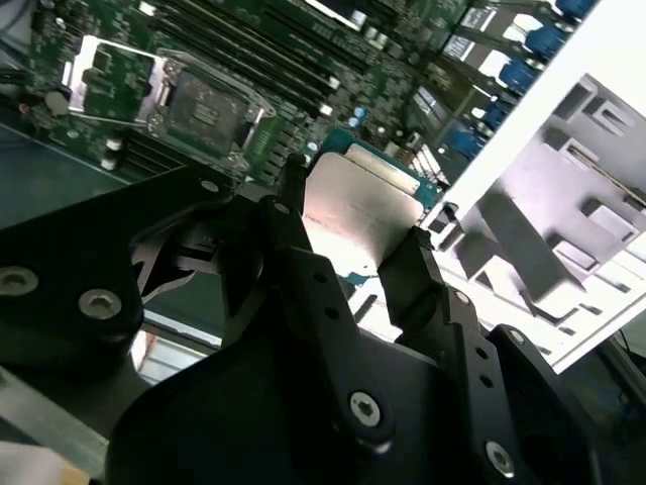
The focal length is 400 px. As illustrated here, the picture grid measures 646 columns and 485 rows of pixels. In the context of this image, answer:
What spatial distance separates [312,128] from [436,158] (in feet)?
0.384

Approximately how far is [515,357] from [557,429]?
0.066ft

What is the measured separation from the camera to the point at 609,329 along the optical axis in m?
0.489

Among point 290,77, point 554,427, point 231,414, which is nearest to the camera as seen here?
point 231,414

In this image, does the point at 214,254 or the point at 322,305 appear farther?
the point at 214,254

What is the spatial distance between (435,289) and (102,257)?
0.093m

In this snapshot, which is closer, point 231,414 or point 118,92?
point 231,414

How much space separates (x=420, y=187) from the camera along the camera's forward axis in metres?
0.141

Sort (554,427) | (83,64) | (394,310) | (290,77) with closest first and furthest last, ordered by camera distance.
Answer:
(554,427) → (394,310) → (83,64) → (290,77)

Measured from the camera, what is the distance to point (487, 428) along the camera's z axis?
7.0cm

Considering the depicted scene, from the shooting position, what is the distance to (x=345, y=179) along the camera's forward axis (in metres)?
0.137

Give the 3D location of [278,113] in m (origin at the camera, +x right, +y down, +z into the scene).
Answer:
(-0.036, -0.107, 0.337)

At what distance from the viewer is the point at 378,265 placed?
0.157 metres

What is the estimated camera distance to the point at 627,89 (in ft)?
1.098

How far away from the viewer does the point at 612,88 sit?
333 millimetres

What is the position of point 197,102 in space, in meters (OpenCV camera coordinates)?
(-0.103, -0.115, 0.333)

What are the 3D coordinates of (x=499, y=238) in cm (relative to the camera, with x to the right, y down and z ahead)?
(16.0, -0.1, 35.9)

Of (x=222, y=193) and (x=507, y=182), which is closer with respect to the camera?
(x=222, y=193)

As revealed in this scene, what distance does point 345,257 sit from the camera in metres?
0.155

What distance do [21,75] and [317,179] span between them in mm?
344

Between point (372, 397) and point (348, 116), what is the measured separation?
0.302 metres

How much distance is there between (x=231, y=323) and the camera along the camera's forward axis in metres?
0.099
